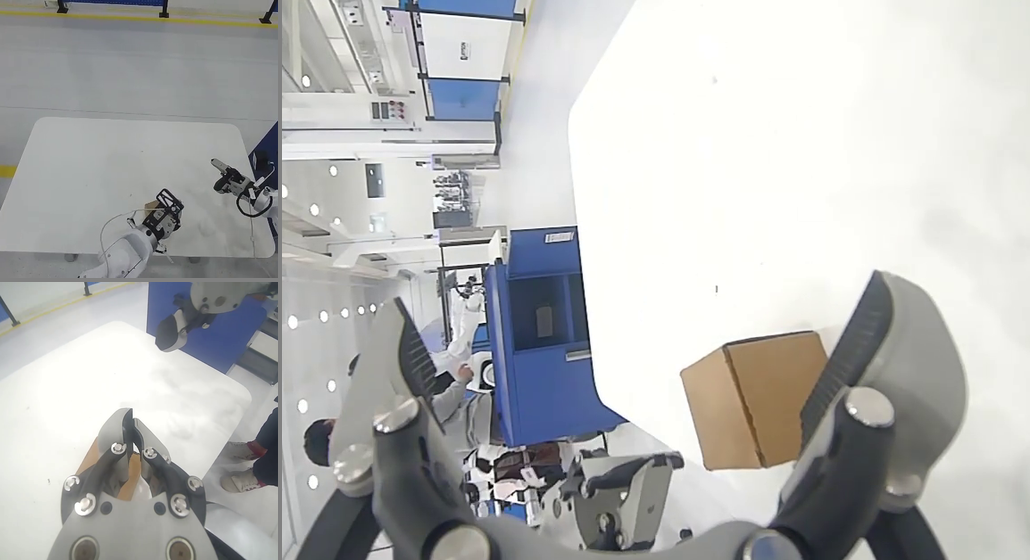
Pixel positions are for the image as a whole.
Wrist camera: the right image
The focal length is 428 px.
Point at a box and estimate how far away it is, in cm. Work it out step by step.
Position in the image: (754, 402)
Edge pixels: (747, 339), (772, 466)
Size in the image = √((772 - 747)² + (466 - 339)²) = 129 px
Actual size ≈ 8.5 cm
Depth = focal length · actual size / size in the image = 428 · 8.5 / 129 = 28.2 cm
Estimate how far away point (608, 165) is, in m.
0.72
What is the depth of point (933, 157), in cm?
24.0
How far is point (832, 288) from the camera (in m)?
0.31
